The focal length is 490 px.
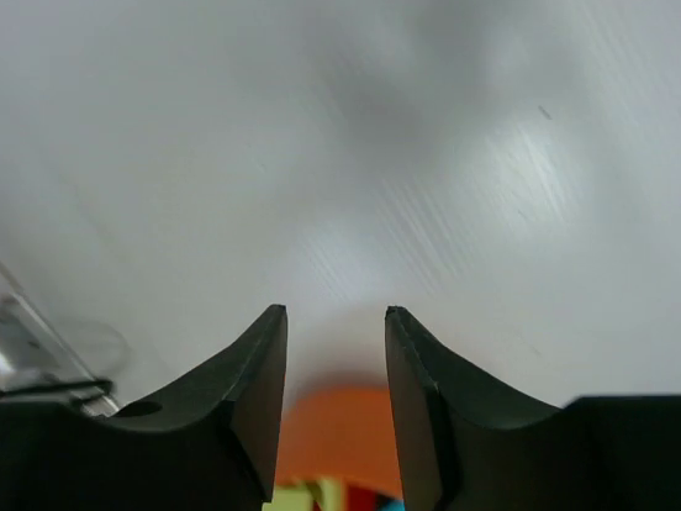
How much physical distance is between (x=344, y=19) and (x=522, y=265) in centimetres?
17.3

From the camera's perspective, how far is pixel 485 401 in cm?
7.9

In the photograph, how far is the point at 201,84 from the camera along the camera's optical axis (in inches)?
11.04

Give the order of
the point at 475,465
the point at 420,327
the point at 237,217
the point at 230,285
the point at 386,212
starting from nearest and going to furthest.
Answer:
the point at 475,465, the point at 420,327, the point at 386,212, the point at 237,217, the point at 230,285

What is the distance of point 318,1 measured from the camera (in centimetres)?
25.0

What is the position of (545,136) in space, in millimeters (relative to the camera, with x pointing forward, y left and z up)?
(257, -110, 64)

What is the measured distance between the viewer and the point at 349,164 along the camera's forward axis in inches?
11.19

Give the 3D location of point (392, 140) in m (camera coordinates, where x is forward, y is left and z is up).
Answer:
(0.273, -0.030, 0.065)

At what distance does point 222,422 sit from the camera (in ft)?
0.238

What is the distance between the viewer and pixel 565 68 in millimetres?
241

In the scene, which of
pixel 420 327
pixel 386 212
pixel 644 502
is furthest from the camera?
pixel 386 212

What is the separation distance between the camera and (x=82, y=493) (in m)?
0.040

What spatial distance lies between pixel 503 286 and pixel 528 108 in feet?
0.351

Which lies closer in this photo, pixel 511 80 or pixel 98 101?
pixel 511 80

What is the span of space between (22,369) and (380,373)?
277 mm

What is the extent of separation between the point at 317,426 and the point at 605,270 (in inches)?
7.65

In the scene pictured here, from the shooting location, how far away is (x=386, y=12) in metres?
0.246

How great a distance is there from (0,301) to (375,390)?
300mm

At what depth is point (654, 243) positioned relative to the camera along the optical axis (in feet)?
0.885

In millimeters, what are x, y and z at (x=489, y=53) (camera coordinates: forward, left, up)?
(246, -76, 103)

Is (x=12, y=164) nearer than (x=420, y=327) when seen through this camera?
No

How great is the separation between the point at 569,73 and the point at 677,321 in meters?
0.163

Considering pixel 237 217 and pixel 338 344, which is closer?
pixel 237 217
